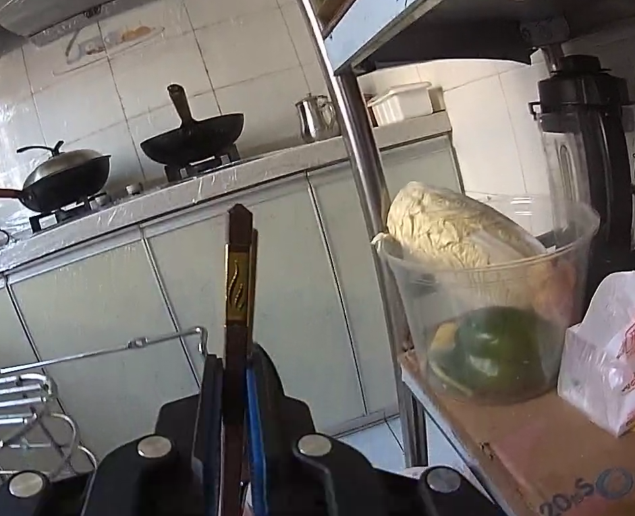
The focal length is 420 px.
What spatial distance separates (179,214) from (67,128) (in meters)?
0.79

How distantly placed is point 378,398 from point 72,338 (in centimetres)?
81.0

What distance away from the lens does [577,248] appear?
0.33 m

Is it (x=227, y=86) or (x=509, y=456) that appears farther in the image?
(x=227, y=86)

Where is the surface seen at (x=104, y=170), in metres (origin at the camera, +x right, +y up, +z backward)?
(-0.626, 0.266, -1.103)

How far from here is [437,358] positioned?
0.42 meters

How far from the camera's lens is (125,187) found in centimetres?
134.1

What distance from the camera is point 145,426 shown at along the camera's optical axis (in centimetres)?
96.0

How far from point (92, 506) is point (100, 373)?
1.01 meters

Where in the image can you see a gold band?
[237,276]

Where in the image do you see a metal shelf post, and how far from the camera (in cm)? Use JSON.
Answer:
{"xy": [345, 128], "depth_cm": 45.8}

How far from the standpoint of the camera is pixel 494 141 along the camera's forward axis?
79.6 centimetres

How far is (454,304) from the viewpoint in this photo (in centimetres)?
40.5

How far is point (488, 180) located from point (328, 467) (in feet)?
3.00

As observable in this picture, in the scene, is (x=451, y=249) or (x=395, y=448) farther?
(x=395, y=448)

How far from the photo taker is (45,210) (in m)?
1.03

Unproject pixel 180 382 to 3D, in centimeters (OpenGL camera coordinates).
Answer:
(-33.0, -31.0, -95.2)

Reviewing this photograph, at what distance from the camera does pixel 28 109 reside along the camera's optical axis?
1193 millimetres

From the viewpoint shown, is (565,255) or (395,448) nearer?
(565,255)
